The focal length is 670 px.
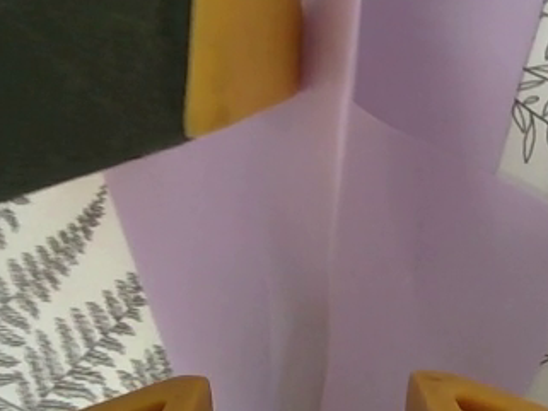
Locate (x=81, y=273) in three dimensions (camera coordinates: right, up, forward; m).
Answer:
(-0.041, -0.014, 0.147)

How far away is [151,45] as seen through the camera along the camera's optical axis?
64 mm

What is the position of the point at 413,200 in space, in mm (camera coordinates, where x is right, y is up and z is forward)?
(25, 1, 119)

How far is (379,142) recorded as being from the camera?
0.403 ft

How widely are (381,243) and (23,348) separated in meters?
0.084

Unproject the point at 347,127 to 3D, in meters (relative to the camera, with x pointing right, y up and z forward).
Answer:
(0.014, 0.015, 0.125)

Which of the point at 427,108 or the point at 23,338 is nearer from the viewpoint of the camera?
the point at 427,108

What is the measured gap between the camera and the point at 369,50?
125 mm

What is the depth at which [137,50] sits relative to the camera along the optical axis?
0.063 m

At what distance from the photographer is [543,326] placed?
109 mm

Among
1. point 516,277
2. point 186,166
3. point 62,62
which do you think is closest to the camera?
point 62,62

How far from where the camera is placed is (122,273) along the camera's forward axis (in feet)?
0.469

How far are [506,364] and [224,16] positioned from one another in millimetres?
76

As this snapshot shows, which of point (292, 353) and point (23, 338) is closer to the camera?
point (292, 353)

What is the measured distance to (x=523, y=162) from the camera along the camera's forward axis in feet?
0.369

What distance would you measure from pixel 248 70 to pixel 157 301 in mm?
73

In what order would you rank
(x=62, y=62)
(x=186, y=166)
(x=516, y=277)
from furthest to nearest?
(x=186, y=166), (x=516, y=277), (x=62, y=62)

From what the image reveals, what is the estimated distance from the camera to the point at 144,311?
0.140 meters

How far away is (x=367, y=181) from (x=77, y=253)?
66 millimetres

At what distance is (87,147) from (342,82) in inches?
2.91

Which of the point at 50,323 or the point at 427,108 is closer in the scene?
the point at 427,108

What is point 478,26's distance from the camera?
0.384 ft

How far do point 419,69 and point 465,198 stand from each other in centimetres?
2.5
